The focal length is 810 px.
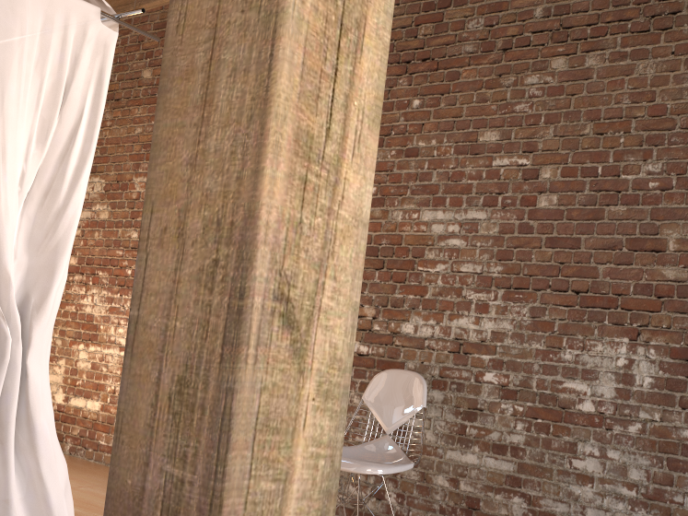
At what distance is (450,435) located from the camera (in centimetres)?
394

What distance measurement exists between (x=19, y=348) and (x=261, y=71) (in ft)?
6.15

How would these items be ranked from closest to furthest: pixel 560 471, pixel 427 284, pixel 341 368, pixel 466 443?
pixel 341 368 < pixel 560 471 < pixel 466 443 < pixel 427 284

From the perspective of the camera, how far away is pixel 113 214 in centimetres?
582

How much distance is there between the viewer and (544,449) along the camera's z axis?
364cm

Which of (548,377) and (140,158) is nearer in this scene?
(548,377)

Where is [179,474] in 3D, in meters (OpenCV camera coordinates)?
(-0.26, 0.34, 1.29)

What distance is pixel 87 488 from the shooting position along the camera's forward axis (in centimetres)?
470

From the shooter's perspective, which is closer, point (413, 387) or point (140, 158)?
point (413, 387)

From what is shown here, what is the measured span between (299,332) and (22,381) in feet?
6.11

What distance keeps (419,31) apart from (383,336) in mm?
1651

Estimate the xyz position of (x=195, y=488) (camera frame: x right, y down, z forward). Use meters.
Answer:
(-0.23, 0.36, 1.26)

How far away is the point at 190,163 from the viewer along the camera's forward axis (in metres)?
1.38

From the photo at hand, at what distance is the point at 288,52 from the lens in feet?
4.29

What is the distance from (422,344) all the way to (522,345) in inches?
21.9

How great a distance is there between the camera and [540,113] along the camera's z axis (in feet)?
12.9

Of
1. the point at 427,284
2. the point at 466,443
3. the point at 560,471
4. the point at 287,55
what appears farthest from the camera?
the point at 427,284

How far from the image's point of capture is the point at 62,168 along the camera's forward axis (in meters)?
2.93

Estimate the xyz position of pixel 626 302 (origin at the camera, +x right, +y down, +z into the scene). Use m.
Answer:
(1.25, 0.20, 3.51)

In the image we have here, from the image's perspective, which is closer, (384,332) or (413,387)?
(413,387)

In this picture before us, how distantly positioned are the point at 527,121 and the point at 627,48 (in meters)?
0.55

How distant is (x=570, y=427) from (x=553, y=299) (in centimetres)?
59

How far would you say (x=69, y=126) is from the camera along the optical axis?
2.94m
